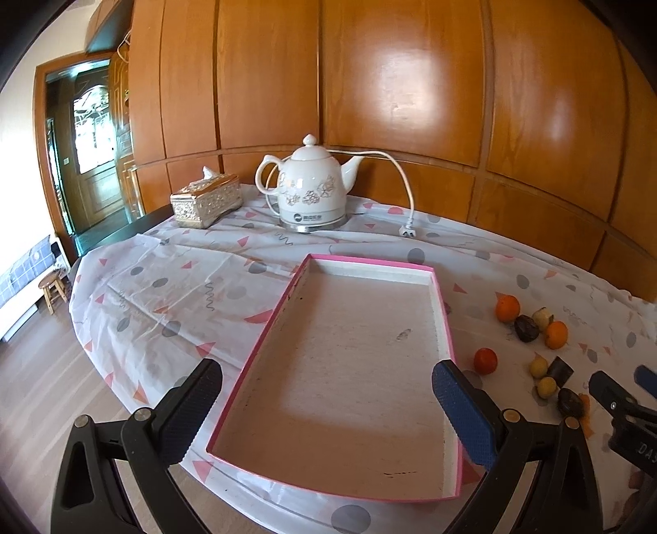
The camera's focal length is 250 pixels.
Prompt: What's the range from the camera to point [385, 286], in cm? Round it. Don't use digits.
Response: Thirty-five centimetres.

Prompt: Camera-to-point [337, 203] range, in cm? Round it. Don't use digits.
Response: Fifty centimetres.

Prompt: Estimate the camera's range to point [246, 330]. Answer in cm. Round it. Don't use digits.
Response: Twenty-nine centimetres.

